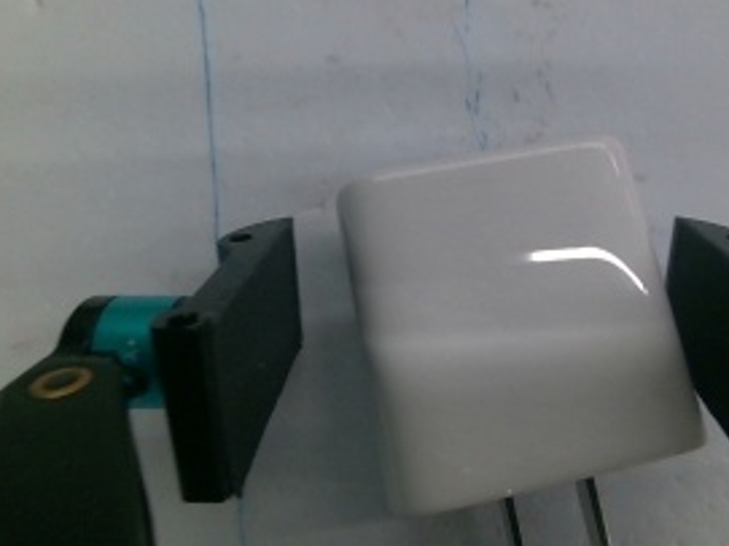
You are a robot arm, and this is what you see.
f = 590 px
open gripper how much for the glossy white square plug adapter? Approximately 1.6 inches.
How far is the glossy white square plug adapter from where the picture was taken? I'd say 3.3 inches.
